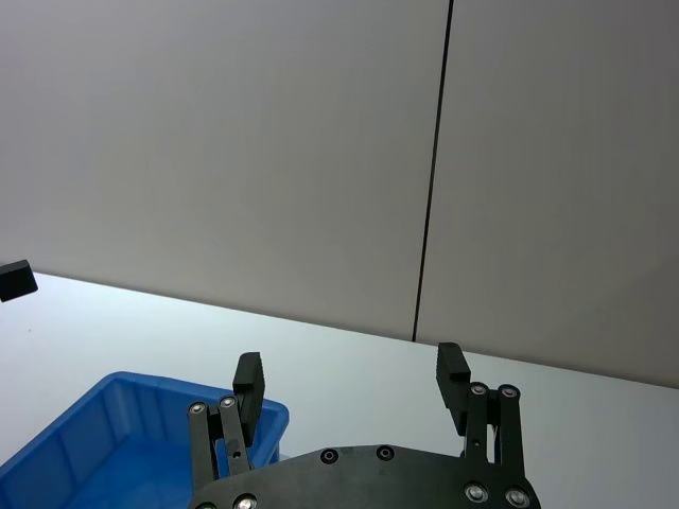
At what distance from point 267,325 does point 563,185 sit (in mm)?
410

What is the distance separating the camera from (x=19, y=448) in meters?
0.40

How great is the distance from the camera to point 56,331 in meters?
0.56

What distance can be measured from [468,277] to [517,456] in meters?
0.41

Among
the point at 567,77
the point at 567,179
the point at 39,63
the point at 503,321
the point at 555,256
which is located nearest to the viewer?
the point at 567,77

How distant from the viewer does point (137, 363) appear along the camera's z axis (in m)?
0.51

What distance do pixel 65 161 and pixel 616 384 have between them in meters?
0.81

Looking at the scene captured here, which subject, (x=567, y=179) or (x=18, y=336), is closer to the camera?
(x=567, y=179)

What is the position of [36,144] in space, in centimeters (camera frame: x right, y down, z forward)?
(-46.1, -17.0, 63.5)

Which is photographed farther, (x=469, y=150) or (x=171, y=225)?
(x=171, y=225)

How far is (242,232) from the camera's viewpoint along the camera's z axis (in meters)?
0.59

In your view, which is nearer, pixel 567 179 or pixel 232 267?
pixel 567 179

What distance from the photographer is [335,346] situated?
0.55 metres

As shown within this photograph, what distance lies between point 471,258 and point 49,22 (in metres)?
0.63

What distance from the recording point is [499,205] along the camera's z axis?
0.47 meters

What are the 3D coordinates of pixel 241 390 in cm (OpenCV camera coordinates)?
(-3.4, 4.9, 15.0)

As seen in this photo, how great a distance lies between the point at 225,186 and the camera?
22.44 inches

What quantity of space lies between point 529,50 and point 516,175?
0.12 m

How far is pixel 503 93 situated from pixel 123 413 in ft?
1.61

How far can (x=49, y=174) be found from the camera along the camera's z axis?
2.128 ft

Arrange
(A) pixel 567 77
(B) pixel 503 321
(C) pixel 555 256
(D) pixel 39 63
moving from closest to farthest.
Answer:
1. (A) pixel 567 77
2. (C) pixel 555 256
3. (B) pixel 503 321
4. (D) pixel 39 63

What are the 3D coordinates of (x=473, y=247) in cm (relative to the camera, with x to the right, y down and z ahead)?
(16.3, -0.9, 49.7)

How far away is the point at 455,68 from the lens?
43.5 cm
